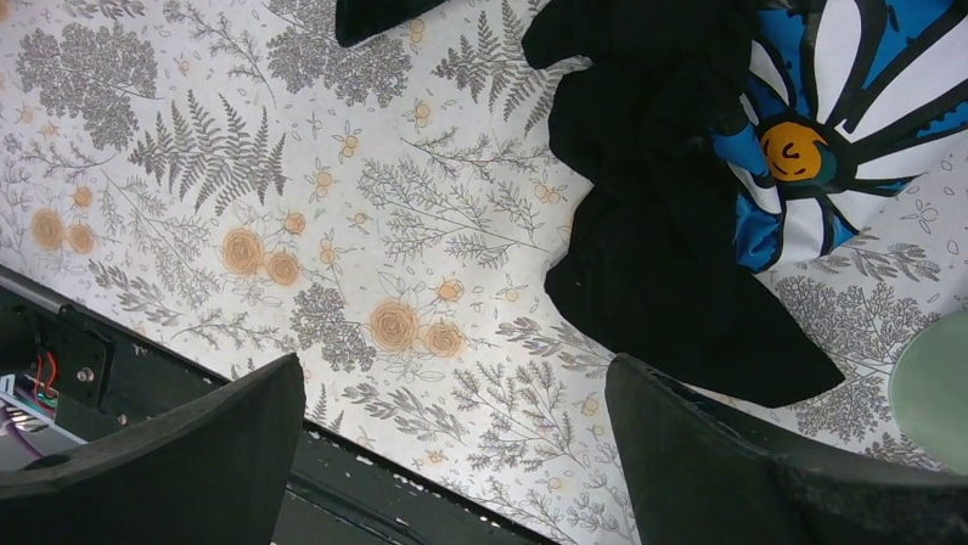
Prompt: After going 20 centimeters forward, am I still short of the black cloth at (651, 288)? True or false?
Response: False

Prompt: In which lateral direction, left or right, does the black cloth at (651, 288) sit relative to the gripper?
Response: Right

